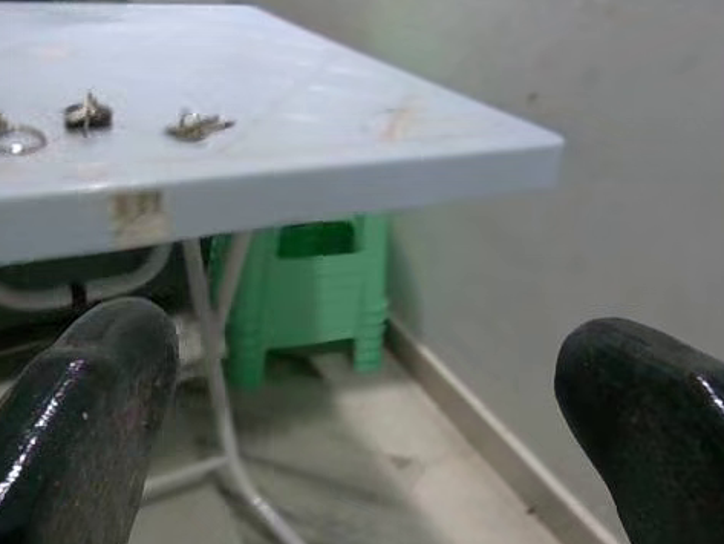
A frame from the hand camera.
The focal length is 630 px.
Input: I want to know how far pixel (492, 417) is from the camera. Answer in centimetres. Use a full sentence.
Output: Pixel (492, 417) appears at a camera distance of 117 cm.
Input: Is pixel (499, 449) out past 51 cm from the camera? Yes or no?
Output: Yes
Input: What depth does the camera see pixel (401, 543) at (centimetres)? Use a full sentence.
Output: Seen from the camera, pixel (401, 543) lies at a depth of 99 cm.
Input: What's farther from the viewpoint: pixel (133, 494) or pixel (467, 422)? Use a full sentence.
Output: Between pixel (133, 494) and pixel (467, 422), the one lying at greater depth is pixel (467, 422).
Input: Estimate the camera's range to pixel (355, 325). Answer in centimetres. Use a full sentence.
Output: Pixel (355, 325) appears at a camera distance of 128 cm.
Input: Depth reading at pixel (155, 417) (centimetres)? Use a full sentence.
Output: Pixel (155, 417) sits 9 cm from the camera.
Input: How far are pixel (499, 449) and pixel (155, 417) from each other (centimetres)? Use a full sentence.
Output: The segment joining pixel (499, 449) and pixel (155, 417) has a length of 113 cm.
